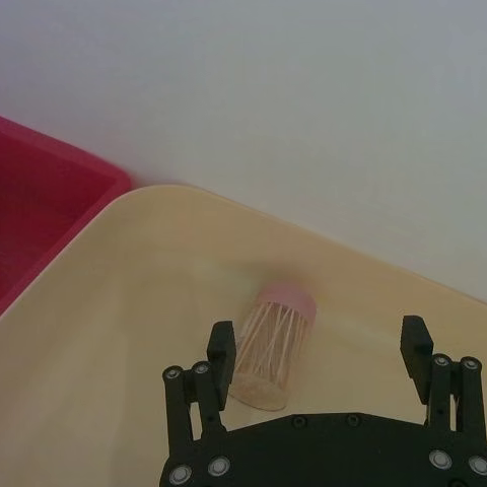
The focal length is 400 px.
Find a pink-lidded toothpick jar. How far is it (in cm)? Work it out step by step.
Position in the image: (274, 346)
Endpoints: (249, 404), (290, 284)
Apparent span = sqrt((290 - 249)^2 + (404 - 284)^2) = 127 px
Real span ≈ 9.3 cm
Depth = focal length * real span / apparent span = 400 * 9.3 / 127 = 29.3 cm
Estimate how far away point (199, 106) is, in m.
0.26
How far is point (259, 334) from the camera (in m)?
0.28
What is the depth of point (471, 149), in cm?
22.2
